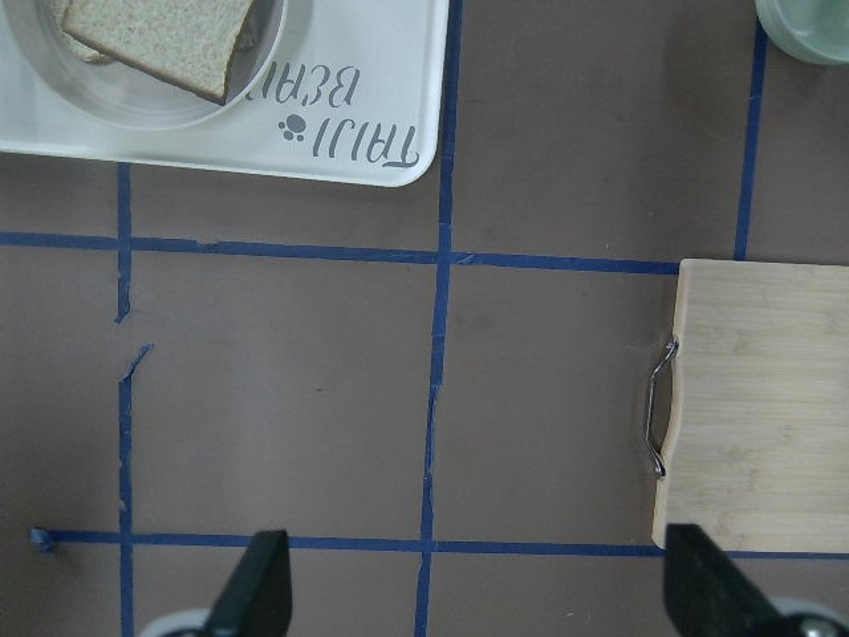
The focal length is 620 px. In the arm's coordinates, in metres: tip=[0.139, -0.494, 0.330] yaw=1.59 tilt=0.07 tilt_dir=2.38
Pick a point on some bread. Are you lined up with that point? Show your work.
Bread: at (178, 40)
Spot straight below the gripper: (424, 365)
Offset right in the picture ≈ -0.161 m
Offset up in the picture ≈ 0.232 m
Picture right, in the arm's axes = (cos(yaw), sin(yaw)) = (cos(1.59), sin(1.59)) = (-0.019, 1.000)
Picture up, in the arm's axes = (-sin(yaw), cos(yaw)) = (-1.000, -0.019)
Move = offset right * picture right + offset up * picture up = -0.161 * (-0.019, 1.000) + 0.232 * (-1.000, -0.019) = (-0.229, -0.165) m
Goal = tip + move = (0.139, -0.494) + (-0.229, -0.165) = (-0.090, -0.659) m
Length of the move = sqrt((-0.229)^2 + (-0.165)^2) = 0.282 m
Lined up (within 0.02 m)? 0.282 >= 0.02, so no
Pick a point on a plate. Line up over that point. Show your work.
Plate: at (116, 93)
Spot straight below the gripper: (424, 365)
Offset right in the picture ≈ -0.223 m
Offset up in the picture ≈ 0.211 m
Picture right, in the arm's axes = (cos(yaw), sin(yaw)) = (cos(1.59), sin(1.59)) = (-0.019, 1.000)
Picture up, in the arm's axes = (-sin(yaw), cos(yaw)) = (-1.000, -0.019)
Move = offset right * picture right + offset up * picture up = -0.223 * (-0.019, 1.000) + 0.211 * (-1.000, -0.019) = (-0.207, -0.227) m
Goal = tip + move = (0.139, -0.494) + (-0.207, -0.227) = (-0.068, -0.721) m
Length of the move = sqrt((-0.207)^2 + (-0.227)^2) = 0.307 m
Lined up before moving (within 0.02 m)? 0.307 >= 0.02, so no
